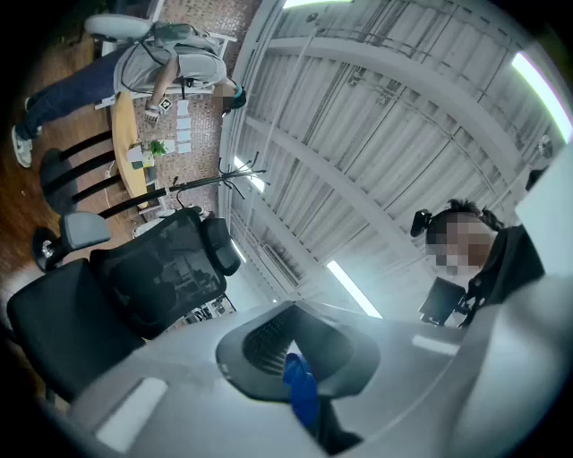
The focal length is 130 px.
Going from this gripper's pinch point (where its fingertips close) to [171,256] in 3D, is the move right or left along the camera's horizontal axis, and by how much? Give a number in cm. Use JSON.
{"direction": "left", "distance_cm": 55.4}

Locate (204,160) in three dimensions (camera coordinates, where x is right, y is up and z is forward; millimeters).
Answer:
(-2070, 1729, 2731)

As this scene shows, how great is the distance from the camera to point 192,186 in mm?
714

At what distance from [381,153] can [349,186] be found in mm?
586

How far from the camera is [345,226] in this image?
2061 mm

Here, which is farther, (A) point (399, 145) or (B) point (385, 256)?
(B) point (385, 256)

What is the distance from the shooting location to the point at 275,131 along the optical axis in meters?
2.07

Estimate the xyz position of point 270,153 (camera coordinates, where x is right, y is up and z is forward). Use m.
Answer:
(-0.397, 1.608, 2.523)

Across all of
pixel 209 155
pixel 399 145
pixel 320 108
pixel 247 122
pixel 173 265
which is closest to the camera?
pixel 173 265

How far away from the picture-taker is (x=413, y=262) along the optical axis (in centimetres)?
145.2

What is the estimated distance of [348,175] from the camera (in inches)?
68.48

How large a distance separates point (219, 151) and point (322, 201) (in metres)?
2.78

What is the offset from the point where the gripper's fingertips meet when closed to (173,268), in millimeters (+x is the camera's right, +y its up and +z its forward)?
(-556, -120, 396)

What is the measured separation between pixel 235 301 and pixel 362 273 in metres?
3.66

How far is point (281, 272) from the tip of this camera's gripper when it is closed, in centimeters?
326.0

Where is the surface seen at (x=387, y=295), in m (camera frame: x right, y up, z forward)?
(1.641, -1.084, 1.883)

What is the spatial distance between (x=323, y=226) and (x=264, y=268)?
93.91 inches

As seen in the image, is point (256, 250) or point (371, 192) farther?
point (256, 250)

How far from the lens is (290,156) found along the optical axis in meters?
2.26

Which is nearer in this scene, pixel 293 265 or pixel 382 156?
pixel 382 156

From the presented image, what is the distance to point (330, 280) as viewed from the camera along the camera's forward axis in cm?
260.8

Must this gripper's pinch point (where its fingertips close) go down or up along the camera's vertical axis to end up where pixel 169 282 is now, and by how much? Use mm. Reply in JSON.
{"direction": "down", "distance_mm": 183}

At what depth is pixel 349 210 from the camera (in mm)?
1918

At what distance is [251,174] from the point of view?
1.00 m

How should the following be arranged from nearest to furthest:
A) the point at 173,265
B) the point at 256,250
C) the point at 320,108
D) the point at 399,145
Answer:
1. the point at 173,265
2. the point at 399,145
3. the point at 320,108
4. the point at 256,250

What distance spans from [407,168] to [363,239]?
1.13 metres

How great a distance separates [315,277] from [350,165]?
215.3 centimetres
